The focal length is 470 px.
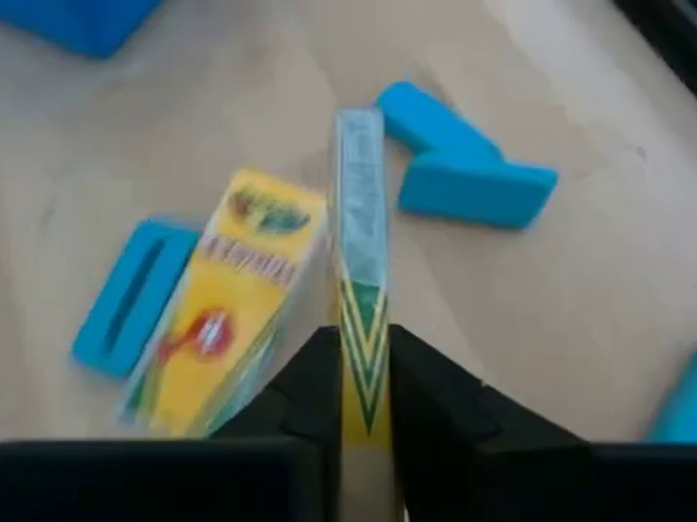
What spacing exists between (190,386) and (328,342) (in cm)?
6.5

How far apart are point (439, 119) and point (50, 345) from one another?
0.544 ft

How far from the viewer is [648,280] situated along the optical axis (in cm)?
18.7

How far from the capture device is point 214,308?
14.6cm

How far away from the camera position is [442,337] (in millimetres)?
168

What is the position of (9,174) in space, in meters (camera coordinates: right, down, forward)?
(-0.131, -0.033, 0.170)

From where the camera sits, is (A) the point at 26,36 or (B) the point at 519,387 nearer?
(B) the point at 519,387

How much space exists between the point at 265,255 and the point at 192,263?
0.024m

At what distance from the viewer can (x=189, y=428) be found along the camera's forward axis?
131mm

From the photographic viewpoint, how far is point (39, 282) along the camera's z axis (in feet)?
0.511

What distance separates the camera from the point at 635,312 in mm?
181

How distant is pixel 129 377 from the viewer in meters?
0.137

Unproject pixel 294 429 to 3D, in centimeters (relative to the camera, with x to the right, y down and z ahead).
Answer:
(-0.7, 2.2, 6.0)

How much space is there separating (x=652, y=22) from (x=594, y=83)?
0.162 ft

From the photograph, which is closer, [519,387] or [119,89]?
[519,387]

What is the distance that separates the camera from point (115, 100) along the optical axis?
189 millimetres

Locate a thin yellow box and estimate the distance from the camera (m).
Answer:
(357, 218), 0.104 m

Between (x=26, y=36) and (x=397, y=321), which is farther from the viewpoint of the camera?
(x=26, y=36)
